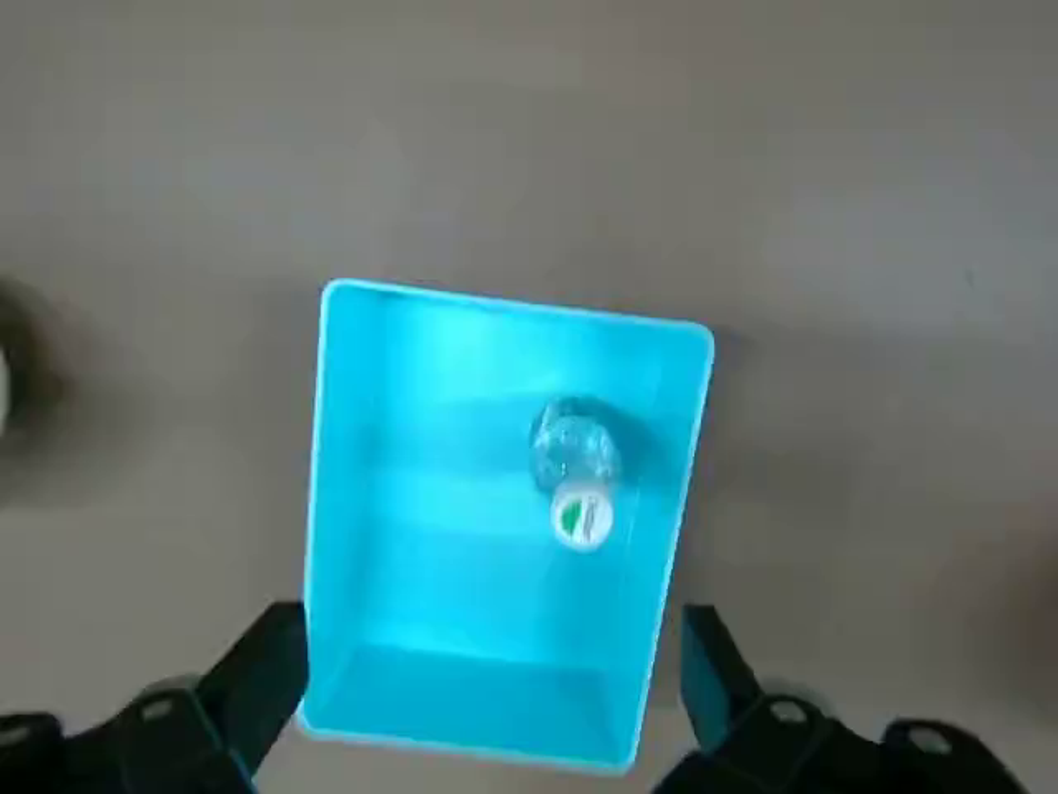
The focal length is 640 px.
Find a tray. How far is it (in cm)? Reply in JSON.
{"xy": [351, 498], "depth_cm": 48.3}
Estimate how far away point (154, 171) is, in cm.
47.0
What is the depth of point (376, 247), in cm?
47.9
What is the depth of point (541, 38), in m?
0.449
